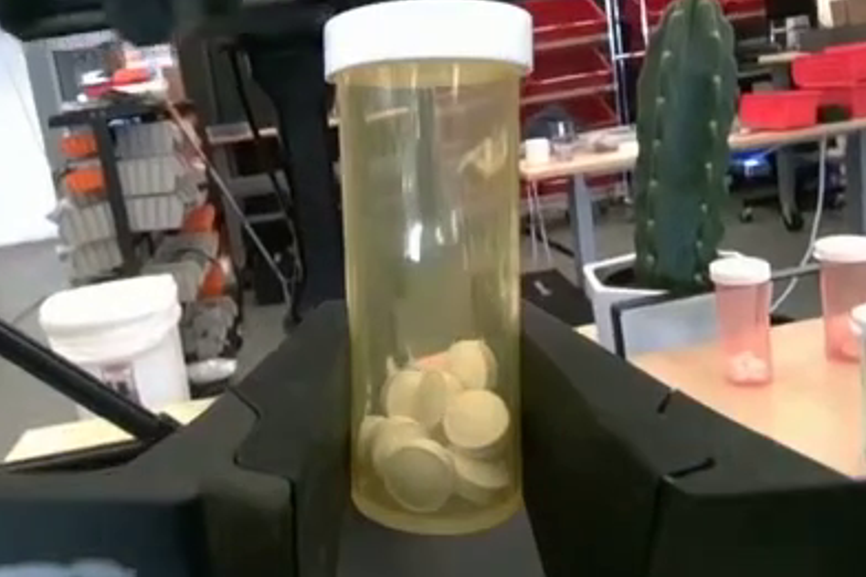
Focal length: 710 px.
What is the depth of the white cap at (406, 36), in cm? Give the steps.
Actual size ~ 2.7 cm
Endpoints: (323, 38), (531, 34)
Size in pixels = sqrt((531 - 323)**2 + (38 - 34)**2) = 208 px
Distance from the camera = focal length * actual size / size in pixels = 710 * 2.7 / 208 = 9.2 cm
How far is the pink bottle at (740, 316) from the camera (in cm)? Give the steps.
Actual size ~ 6.4 cm
Endpoints: (739, 257), (742, 383)
Size in pixels = sqrt((742 - 739)**2 + (383 - 257)**2) = 126 px
Distance from the camera = focal length * actual size / size in pixels = 710 * 6.4 / 126 = 36.1 cm
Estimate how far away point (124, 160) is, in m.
2.574
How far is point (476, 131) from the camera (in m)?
0.089
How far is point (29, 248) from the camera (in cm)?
502.0
